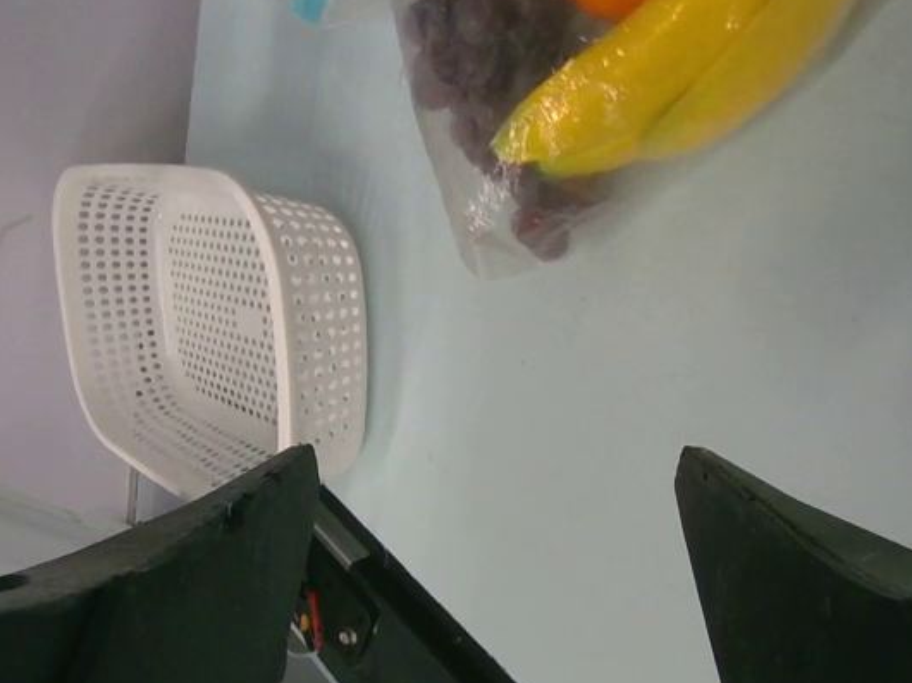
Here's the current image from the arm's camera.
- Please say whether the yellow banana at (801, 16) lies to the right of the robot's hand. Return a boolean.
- true
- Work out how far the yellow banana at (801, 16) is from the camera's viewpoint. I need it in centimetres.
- 22.6cm
